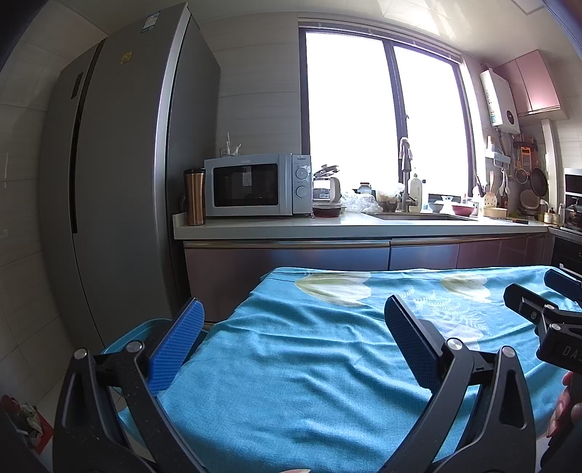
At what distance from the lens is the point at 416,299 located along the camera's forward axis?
35.7 cm

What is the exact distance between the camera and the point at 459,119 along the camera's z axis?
126.9cm

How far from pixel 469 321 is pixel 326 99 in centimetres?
141.9

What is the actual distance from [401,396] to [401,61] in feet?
6.351

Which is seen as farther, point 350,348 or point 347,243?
point 347,243

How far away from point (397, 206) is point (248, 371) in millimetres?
1198

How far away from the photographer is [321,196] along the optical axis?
3.796 ft

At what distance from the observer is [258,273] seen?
2.371 ft

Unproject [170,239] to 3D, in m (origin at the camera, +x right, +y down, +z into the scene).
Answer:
(-0.417, 0.015, 0.679)

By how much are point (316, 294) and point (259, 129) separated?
1061mm

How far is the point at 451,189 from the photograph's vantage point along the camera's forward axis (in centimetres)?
137.4

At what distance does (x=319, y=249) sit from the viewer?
70.9 cm

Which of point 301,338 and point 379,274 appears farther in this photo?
point 379,274

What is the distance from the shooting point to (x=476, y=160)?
4.246 ft

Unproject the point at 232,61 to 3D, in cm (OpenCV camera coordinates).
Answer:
(-38.5, -108.8, 105.3)

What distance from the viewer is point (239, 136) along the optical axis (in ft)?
3.801

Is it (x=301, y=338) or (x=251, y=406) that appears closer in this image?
(x=251, y=406)

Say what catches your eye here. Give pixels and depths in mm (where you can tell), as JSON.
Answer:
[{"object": "brown tumbler", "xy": [195, 197], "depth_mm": 717}, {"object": "tall grey fridge", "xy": [120, 182], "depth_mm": 566}, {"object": "blue bin", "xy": [146, 329]}, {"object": "blue flowered cloth", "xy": [327, 346], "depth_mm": 254}, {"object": "microwave", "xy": [255, 186], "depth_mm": 856}, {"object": "kitchen counter", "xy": [346, 227], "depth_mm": 704}]
